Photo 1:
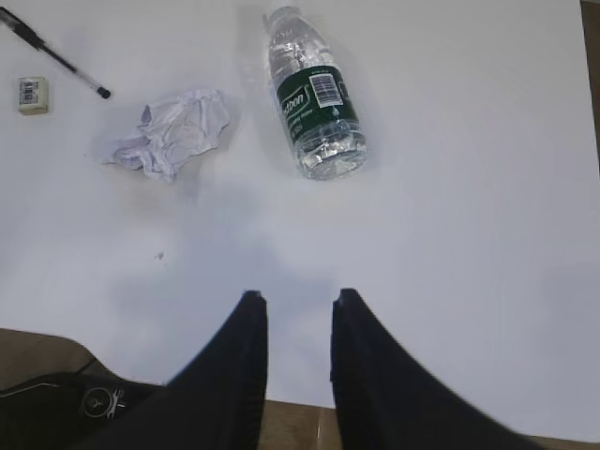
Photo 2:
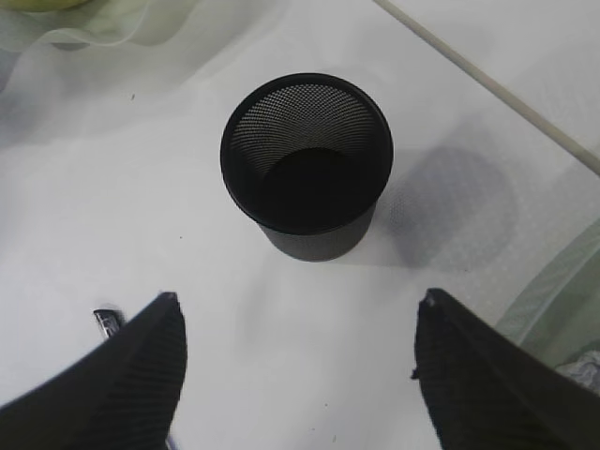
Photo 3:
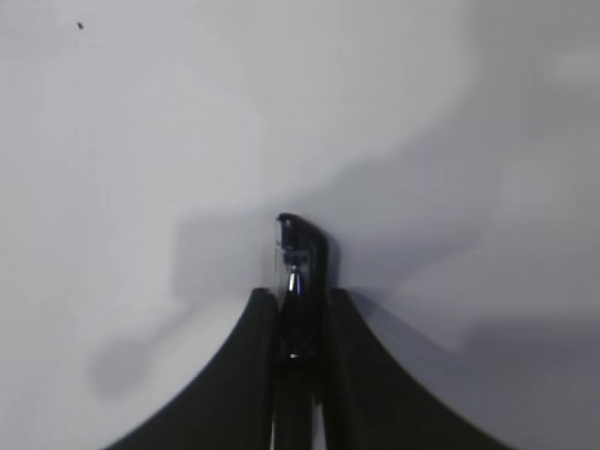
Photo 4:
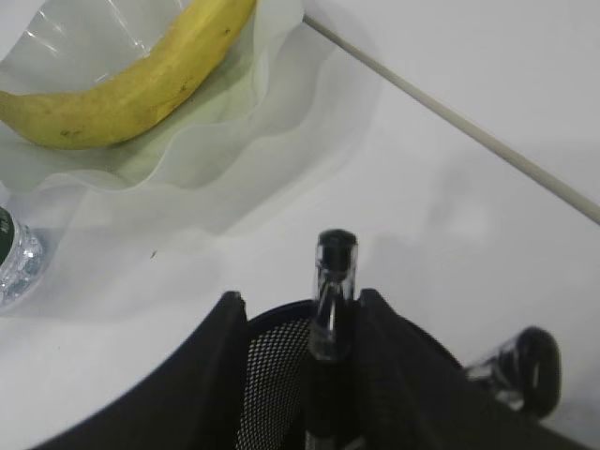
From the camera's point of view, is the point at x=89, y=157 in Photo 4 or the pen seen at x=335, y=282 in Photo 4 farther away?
Farther: the point at x=89, y=157 in Photo 4
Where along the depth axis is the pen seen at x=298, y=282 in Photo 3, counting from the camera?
Roughly 0.108 meters from the viewpoint.
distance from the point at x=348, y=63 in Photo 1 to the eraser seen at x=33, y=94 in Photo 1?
0.294 meters
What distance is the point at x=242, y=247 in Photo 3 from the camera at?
Around 0.117 meters.
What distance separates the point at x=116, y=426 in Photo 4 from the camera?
That's 0.064 meters.
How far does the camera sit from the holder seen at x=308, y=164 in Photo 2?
Around 0.320 meters.
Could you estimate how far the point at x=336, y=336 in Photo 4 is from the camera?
The point at x=336, y=336 in Photo 4 sits about 0.106 meters away.
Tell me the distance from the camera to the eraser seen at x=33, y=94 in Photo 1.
I'd say 0.412 meters.
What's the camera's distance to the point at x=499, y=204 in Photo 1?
Looks like 0.426 meters.
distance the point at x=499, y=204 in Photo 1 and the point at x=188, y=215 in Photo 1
Looks like 0.282 meters.
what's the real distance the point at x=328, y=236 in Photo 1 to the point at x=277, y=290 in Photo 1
About 0.064 meters, straight-line.
